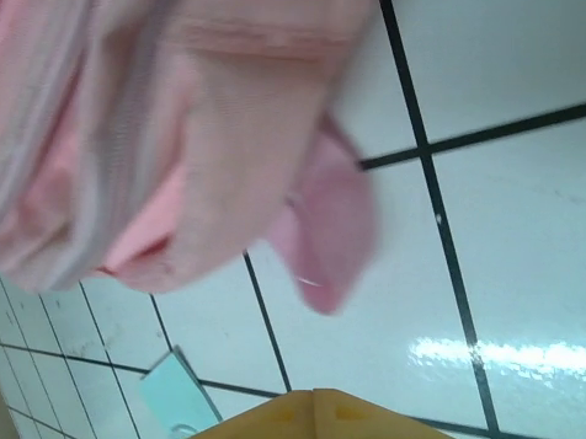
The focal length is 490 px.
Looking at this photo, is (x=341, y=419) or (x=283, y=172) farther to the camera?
(x=283, y=172)

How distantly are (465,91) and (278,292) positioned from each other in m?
0.12

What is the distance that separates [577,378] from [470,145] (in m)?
0.07

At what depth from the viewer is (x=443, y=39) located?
0.14 meters

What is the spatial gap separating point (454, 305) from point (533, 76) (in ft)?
0.24

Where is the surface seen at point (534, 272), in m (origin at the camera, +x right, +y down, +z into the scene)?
(0.070, 0.015, 0.138)

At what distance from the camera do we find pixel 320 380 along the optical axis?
214mm

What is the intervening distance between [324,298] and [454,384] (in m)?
0.06

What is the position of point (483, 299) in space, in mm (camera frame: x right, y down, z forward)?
(60, 25, 151)

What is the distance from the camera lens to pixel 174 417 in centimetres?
32.2

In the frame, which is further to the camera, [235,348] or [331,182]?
[235,348]

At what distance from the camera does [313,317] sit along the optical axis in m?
0.20

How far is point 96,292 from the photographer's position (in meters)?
0.35

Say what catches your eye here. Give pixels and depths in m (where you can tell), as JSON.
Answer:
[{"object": "bag", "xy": [156, 85]}, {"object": "teal card", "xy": [184, 390], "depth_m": 0.300}]

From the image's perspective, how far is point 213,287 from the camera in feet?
0.81

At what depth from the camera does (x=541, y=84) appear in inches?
4.87

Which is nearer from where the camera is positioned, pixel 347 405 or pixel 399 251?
pixel 347 405

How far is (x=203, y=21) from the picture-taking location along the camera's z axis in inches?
4.80
